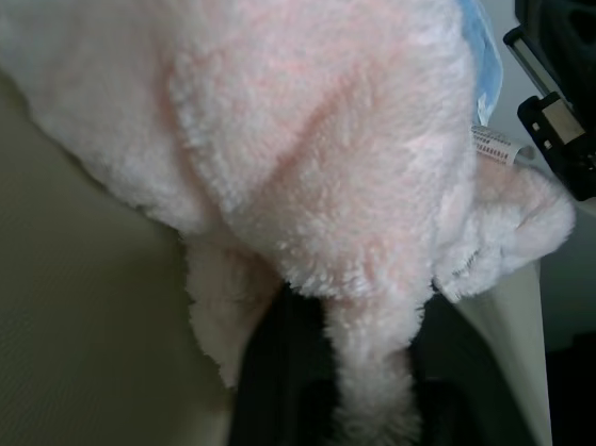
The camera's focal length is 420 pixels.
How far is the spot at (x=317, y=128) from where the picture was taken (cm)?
6.3 centimetres
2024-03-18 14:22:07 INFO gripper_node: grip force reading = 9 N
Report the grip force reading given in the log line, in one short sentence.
The grip force reading is 9 N.
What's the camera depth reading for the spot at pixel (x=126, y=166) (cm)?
8.2 centimetres
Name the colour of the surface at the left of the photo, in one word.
Beige
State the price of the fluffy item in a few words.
Can't tell from the photo.
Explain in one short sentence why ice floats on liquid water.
Ice floats because it is less dense than liquid water.
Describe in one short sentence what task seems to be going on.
A gripper seems to be grasping or reaching for a fluffy, soft item.
